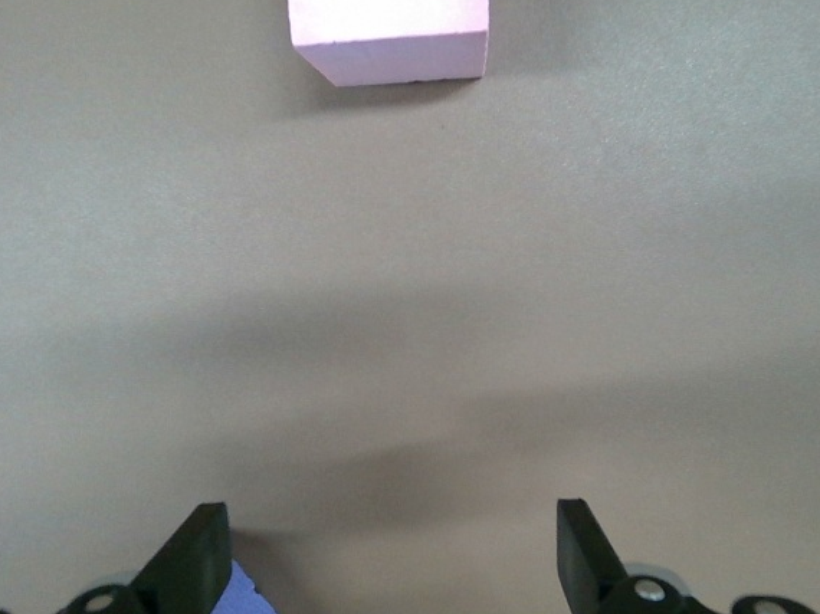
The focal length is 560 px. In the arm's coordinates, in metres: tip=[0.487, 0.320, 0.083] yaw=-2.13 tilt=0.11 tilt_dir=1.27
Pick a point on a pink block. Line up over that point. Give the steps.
Pink block: pixel (373, 19)
Going straight down, the gripper lands at: (426, 411)
Error right in the image ≈ -0.007 m
Error up in the image ≈ 0.143 m
Image right, in the arm's axes = (cos(yaw), sin(yaw)) = (cos(-2.13), sin(-2.13)) = (-0.531, -0.848)
Image up, in the arm's axes = (-sin(yaw), cos(yaw)) = (0.848, -0.531)
Move = error right · image right + error up · image up = -0.007 · (-0.531, -0.848) + 0.143 · (0.848, -0.531) = (0.125, -0.070) m
Target = tip + move = (0.487, 0.320) + (0.125, -0.070) = (0.612, 0.250) m
Length of the move = √(0.125² + (-0.070)²) = 0.143 m
Already lined up (within 0.02 m)? 0.143 ≥ 0.02, so no
